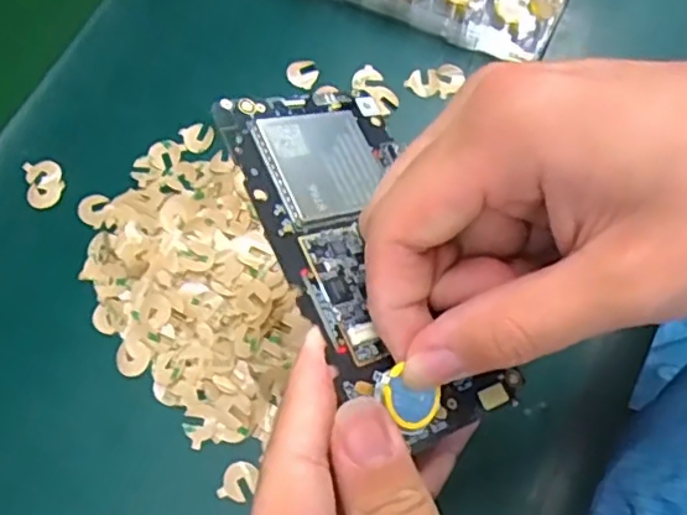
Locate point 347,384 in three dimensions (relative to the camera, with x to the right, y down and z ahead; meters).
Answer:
(0.001, 0.037, 0.203)

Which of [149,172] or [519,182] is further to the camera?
[149,172]

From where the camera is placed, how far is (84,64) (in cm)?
40.0

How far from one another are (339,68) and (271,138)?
188 millimetres

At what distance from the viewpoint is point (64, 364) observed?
0.354 metres

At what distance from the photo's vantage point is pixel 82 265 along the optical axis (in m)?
0.369

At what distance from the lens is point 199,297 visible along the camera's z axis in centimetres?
35.4

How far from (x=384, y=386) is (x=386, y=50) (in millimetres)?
260

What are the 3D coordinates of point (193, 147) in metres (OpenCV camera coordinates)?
(-0.083, -0.060, 0.389)

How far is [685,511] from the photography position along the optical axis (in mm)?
264

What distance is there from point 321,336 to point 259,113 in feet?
0.265

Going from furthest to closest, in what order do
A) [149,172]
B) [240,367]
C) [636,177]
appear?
1. [149,172]
2. [240,367]
3. [636,177]

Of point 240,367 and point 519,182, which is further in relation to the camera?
point 240,367

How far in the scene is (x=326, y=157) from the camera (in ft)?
0.779

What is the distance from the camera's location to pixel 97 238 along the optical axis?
372 millimetres

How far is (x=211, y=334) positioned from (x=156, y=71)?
0.158 m

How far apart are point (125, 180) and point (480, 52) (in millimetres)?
211

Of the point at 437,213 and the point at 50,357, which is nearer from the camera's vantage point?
the point at 437,213

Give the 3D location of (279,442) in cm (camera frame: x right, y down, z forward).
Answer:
(-1.7, 4.8, 18.3)

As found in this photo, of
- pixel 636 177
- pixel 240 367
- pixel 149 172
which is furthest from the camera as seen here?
pixel 149 172

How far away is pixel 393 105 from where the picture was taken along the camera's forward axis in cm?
39.4

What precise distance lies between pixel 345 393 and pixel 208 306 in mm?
167

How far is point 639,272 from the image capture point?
17.5cm
